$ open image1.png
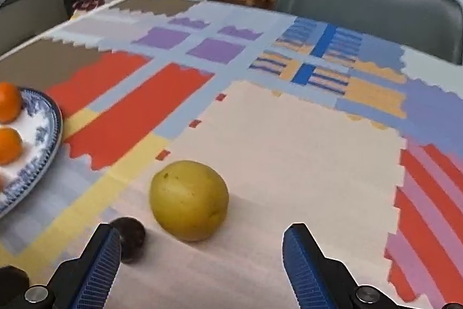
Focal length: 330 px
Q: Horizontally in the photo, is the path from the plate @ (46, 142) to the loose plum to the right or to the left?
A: right
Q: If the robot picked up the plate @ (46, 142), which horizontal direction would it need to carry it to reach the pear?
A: right
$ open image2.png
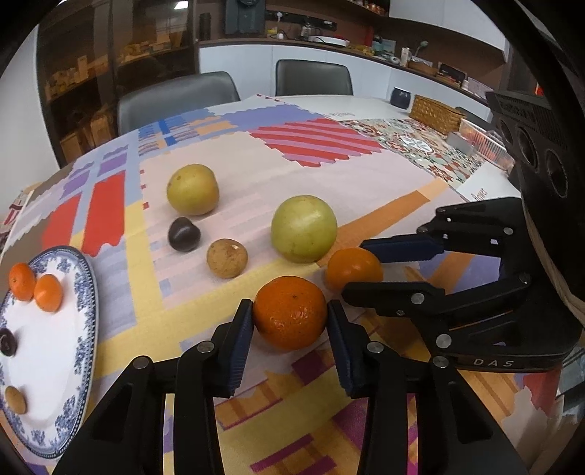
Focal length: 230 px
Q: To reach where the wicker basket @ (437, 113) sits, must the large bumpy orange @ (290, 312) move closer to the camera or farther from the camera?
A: farther
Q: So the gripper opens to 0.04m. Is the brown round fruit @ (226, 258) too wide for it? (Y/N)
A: N
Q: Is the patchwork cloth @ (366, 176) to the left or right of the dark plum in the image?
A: right
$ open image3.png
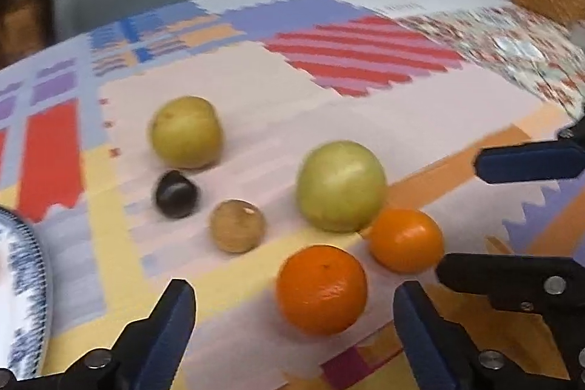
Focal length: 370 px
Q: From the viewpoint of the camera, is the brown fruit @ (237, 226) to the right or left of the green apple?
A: left
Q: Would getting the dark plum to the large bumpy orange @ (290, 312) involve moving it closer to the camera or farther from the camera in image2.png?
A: closer
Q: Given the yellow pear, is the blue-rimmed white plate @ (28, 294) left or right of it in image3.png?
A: left
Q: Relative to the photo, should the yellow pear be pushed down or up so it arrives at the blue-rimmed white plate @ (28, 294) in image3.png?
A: down
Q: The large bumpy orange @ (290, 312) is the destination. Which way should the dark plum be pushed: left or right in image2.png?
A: right
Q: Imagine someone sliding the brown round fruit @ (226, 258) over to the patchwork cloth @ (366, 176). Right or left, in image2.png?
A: right
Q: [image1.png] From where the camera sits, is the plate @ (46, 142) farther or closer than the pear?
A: farther
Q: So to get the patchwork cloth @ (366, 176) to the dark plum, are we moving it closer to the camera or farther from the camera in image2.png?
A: closer
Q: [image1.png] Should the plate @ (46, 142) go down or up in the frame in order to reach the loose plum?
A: down
